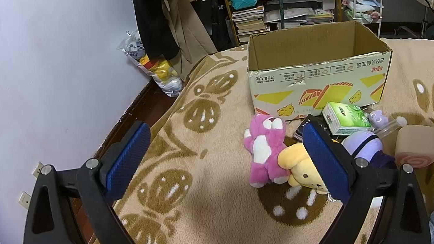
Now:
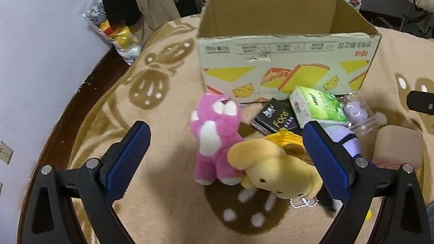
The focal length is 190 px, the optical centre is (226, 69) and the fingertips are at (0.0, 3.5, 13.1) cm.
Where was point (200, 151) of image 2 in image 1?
[254, 160]
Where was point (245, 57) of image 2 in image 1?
[286, 83]
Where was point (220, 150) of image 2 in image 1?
[271, 157]
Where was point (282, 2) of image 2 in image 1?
[309, 33]
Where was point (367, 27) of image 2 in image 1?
[381, 45]
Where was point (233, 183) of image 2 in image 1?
[282, 181]
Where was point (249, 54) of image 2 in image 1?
[289, 81]
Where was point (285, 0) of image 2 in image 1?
[311, 31]
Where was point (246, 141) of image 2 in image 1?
[289, 147]
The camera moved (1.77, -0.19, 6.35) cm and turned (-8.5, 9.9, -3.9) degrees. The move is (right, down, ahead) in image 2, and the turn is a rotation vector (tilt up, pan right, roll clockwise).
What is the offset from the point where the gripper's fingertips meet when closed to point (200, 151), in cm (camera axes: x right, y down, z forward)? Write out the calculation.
Same point in image 1: (254, 160)
Lens distortion: too large to triangulate
Estimated depth ≈ 20.6 cm
Right of the camera ≈ -3.1 cm
Down from the camera ≈ 9.6 cm
Offset = (right, down, depth) − fingertips = (-3.1, 9.6, 20.6) − (0.0, 3.5, 13.1) = (-3.1, 6.1, 7.5) cm
Between the fingers? no
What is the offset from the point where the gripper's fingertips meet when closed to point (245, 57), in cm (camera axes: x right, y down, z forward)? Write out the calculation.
Same point in image 1: (286, 83)
Lens distortion: small
With the camera's turn undone = (286, 83) rotated by (8.5, -9.9, 3.9) degrees = (251, 58)
Shift in x = 251 − 245 = 6 px, too small to triangulate
Estimated depth ≈ 21.6 cm
Right of the camera = (x − centre x) × depth / focal length = (245 − 226) × 21.6 / 190 = 2.2 cm
Down from the camera = (y − centre y) × depth / focal length = (57 − 69) × 21.6 / 190 = -1.4 cm
Offset = (right, down, depth) − fingertips = (2.2, -1.4, 21.6) − (0.0, 3.5, 13.1) = (2.2, -4.9, 8.5) cm
Between the fingers? no
